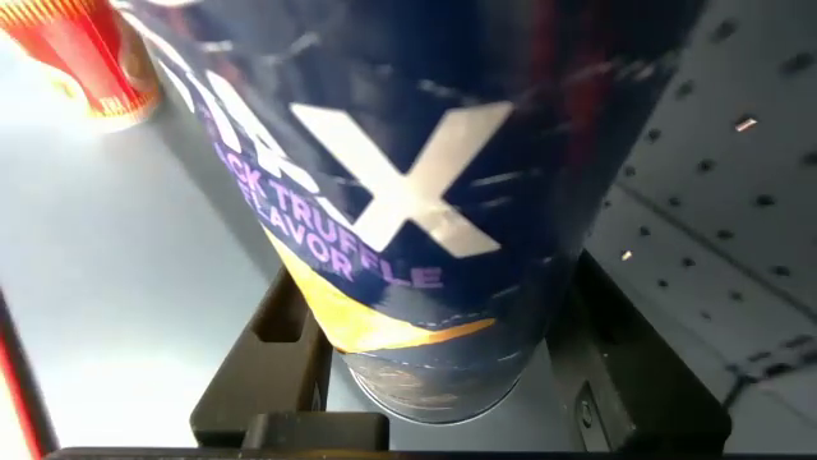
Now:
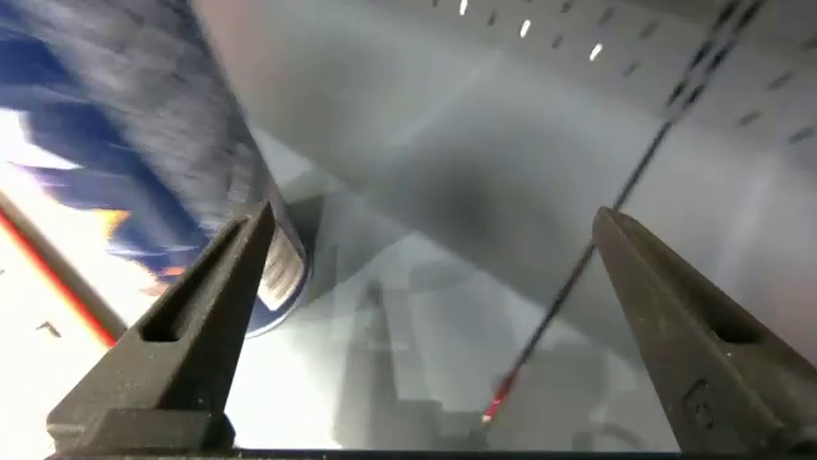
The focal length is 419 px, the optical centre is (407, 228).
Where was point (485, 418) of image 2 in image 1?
out of view
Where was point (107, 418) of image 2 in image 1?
on the gripper
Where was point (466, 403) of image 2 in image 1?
out of view
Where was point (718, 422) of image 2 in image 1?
on the gripper
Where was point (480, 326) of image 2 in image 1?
out of view
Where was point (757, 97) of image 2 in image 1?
out of view
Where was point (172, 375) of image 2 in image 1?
on the gripper
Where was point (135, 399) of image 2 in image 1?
on the gripper
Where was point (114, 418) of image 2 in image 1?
on the gripper
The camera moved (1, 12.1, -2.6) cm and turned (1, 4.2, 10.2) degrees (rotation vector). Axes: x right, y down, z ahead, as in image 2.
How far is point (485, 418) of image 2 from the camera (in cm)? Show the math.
Match in image 1: out of view, so can't triangulate
Estimated depth ≈ 17.7 cm
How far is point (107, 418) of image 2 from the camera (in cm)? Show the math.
Match in image 1: it moves with the camera, so can't triangulate
Estimated depth ≈ 5.8 cm
